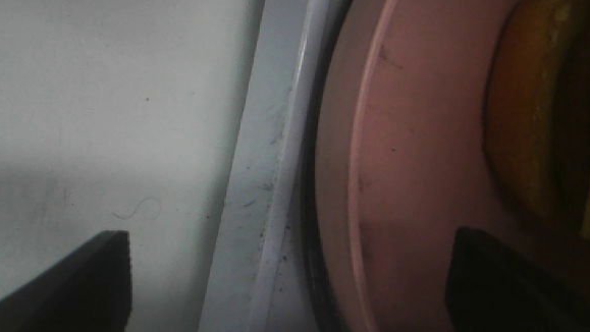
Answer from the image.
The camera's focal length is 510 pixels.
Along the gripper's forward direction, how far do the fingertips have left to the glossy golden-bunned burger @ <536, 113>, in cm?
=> 8.3
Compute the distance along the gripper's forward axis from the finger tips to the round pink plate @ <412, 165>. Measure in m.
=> 0.073
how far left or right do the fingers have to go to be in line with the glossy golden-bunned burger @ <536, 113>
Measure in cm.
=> right by 9.6
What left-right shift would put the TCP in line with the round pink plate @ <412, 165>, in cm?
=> right by 4.7
